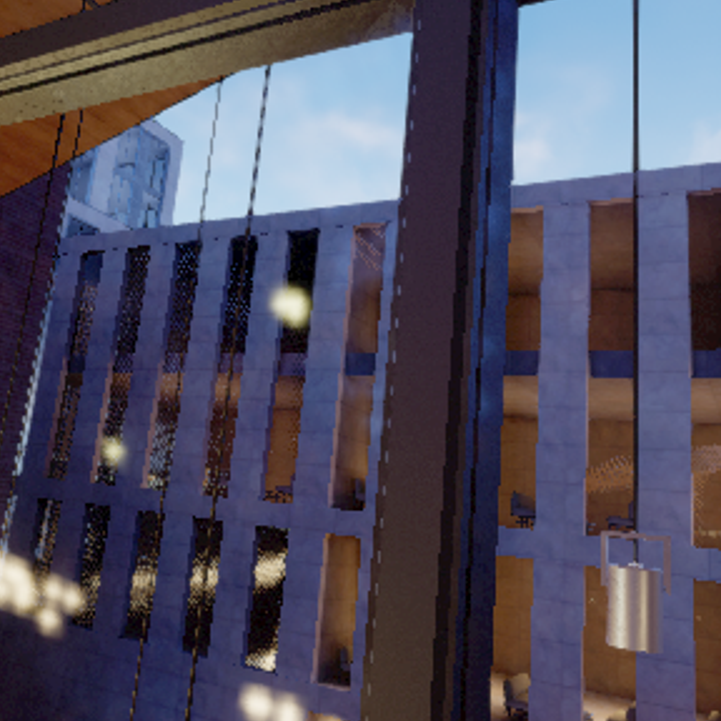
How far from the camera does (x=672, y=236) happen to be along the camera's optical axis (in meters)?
17.9

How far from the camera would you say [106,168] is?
38.4 m

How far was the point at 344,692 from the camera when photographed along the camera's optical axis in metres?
18.8

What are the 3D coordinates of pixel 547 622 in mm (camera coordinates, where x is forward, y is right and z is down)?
(17411, 3727, 5326)

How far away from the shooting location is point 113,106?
548 centimetres

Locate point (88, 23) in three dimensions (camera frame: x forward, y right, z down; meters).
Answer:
(1.57, -0.57, -0.70)

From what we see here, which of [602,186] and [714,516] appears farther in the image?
[714,516]

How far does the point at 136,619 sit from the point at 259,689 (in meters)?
7.28

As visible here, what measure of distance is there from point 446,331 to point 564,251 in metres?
18.5

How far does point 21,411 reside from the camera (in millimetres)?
17681

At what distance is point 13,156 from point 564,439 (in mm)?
14419

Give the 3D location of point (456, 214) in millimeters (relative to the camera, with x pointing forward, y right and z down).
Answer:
(1126, 129, -207)

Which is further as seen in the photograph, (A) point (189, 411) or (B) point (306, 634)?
(A) point (189, 411)

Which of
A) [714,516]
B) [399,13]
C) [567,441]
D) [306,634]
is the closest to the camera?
[399,13]

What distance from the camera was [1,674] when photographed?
23.2m

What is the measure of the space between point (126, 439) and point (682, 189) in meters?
16.0

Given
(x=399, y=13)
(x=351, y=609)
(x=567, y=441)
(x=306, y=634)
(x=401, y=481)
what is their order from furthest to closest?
(x=351, y=609)
(x=306, y=634)
(x=567, y=441)
(x=399, y=13)
(x=401, y=481)

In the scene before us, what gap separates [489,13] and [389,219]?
19998 millimetres

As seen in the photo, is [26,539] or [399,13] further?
[26,539]

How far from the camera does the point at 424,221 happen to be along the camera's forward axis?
1.14 meters

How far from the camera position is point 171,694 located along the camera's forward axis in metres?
20.7

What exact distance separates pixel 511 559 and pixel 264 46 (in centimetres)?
2465

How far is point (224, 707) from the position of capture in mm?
20006
